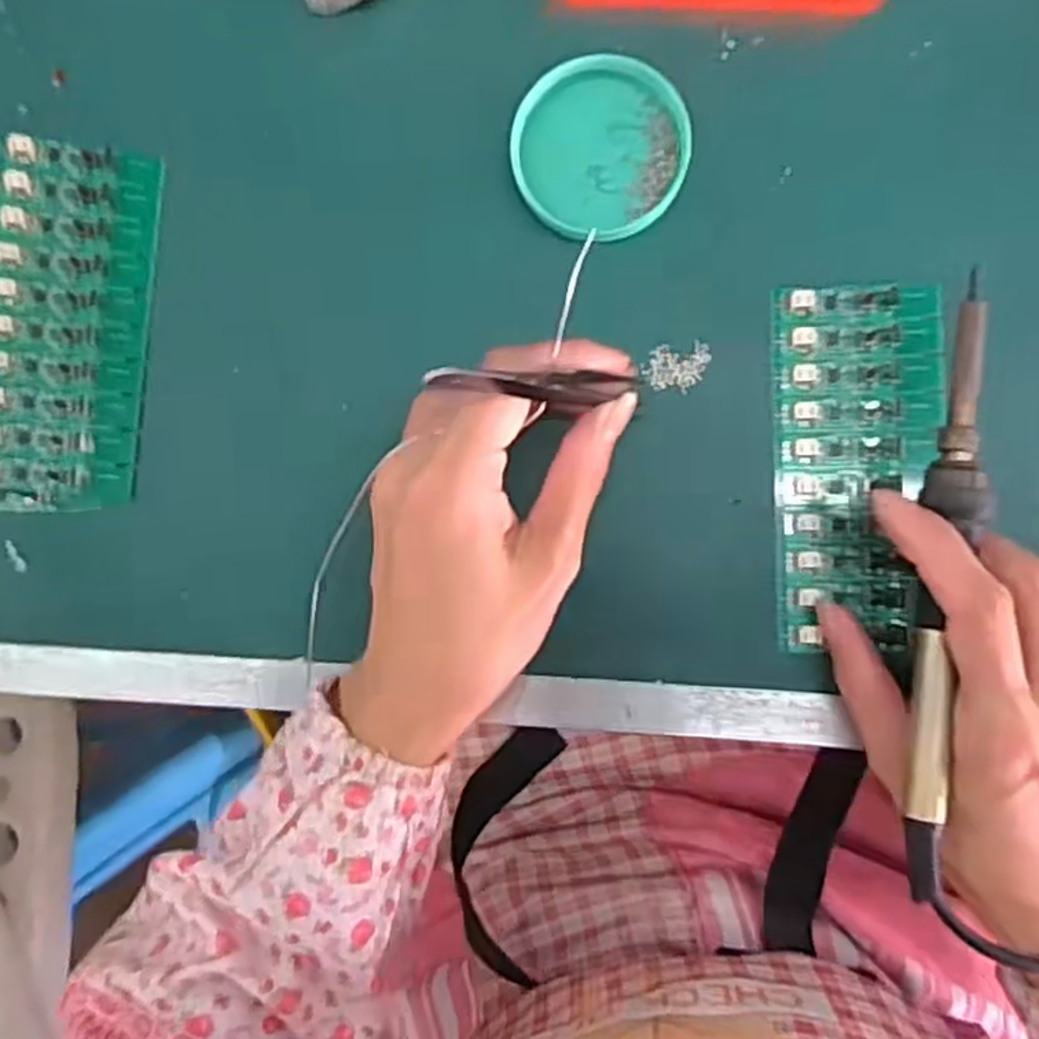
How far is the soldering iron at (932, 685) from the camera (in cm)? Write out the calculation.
Opposite edges: (960, 306), (936, 897)
True size parallel to the image plane ≈ 19.4 cm
Size in pixels = √((960 - 936)² + (897 - 306)²) = 591 px
Focal length ≈ 900 px
Distance from the camera = focal length × true size / size in pixels = 900 × 19.4 / 591 = 29.5 cm
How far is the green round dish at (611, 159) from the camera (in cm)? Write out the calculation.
Opposite edges: (599, 53), (599, 243)
True size parallel to the image plane ≈ 7.3 cm
Size in pixels = 243 - 53 = 190 px
Distance from the camera = focal length × true size / size in pixels = 900 × 7.3 / 190 = 34.6 cm
